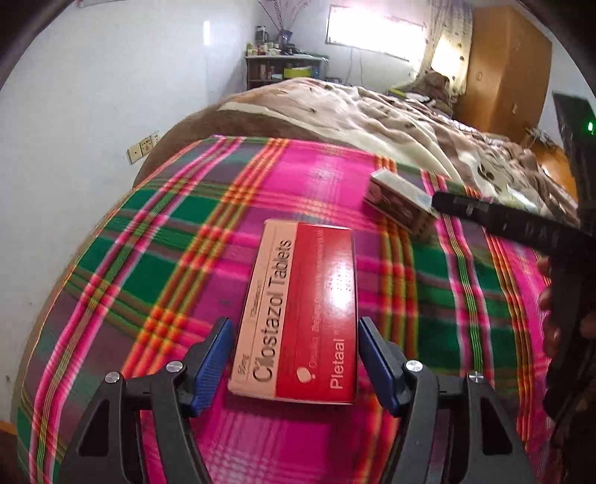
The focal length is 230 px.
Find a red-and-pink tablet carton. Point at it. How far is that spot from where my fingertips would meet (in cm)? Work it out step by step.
Where the fingertips would meet: pixel (295, 320), depth ~ 13.1 cm
Red-and-pink tablet carton: pixel (298, 312), depth ~ 11.0 cm
Ahead = object depth - fingertip depth = 11.0 - 13.1 = -2.1 cm
Right of the fingertips ~ 0.1 cm
Down from the fingertips ~ -1.0 cm
Straight-line distance = sqrt(ahead**2 + right**2 + down**2) = sqrt((-2.1)**2 + 0.1**2 + (-1.0)**2) = 2.3 cm
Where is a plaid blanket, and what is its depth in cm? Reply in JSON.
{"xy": [156, 238], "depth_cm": 16.0}
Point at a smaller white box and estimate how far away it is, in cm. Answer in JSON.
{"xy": [400, 203], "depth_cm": 17.5}
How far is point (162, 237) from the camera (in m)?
0.161
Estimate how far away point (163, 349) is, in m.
0.110
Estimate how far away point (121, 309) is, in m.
0.121
